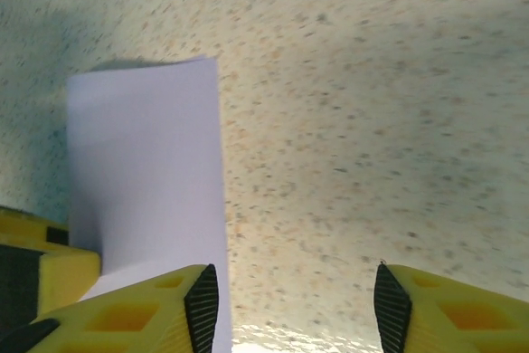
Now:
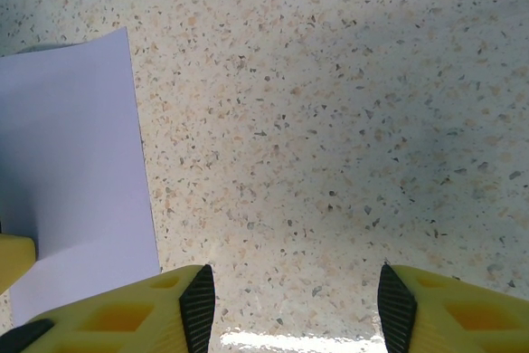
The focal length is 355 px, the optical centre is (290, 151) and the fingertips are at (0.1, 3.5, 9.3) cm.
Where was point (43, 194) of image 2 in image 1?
[112, 211]
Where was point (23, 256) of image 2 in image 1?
[89, 271]
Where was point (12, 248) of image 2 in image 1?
[76, 262]
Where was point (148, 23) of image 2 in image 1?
[230, 52]
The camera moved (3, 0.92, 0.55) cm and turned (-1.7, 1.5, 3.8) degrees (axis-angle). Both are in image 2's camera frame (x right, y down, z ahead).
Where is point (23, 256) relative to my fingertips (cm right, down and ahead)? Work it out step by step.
In image 1: (89, 271)
Lens distortion: small
With the camera's turn undone = (89, 271) rotated by (1.7, -1.5, -3.8) degrees = (87, 274)
Parallax in x = 87 - 23 = 64 px
Pixels from centre = 87 - 290 = -203 px
Depth = (focal length * move right - pixels from centre * move ahead) / parallax = (355 * 3 - (-203) * 0.55) / 64 = (1065 - (-111.65)) / 64 = 1176.65 / 64 = 18.4 cm
Right of the camera ≈ -14.0 cm
Down from the camera ≈ 5.5 cm
From the fingertips = (right, down, depth) - fingertips = (-14.0, 5.5, 18.4) - (0.1, 3.5, 9.3) = (-14.1, 2.0, 9.1) cm
If I closed now, would that point be between the fingertips? no
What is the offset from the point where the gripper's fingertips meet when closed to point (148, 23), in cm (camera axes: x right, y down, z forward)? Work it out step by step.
In image 1: (230, 52)
Lens distortion: small
With the camera's turn undone = (230, 52) rotated by (1.7, -1.5, -3.8) degrees = (213, 45)
Parallax in x = 213 - 148 = 65 px
Pixels from centre = 213 - 290 = -77 px
Depth = (focal length * move right - pixels from centre * move ahead) / parallax = (355 * 3 - (-77) * 0.55) / 65 = (1065 - (-42.35)) / 65 = 1107.35 / 65 = 17.0 cm
Right of the camera = (x - centre x) * depth / focal length = (148 - 290) * 17.0 / 355 = -6.8 cm
Down from the camera = (y - centre y) * depth / focal length = (23 - 151) * 17.0 / 355 = -6.1 cm
From the fingertips = (right, down, depth) - fingertips = (-6.8, -6.1, 17.0) - (0.1, 3.5, 9.3) = (-6.9, -9.6, 7.7) cm
If I closed now, would that point be between the fingertips? no
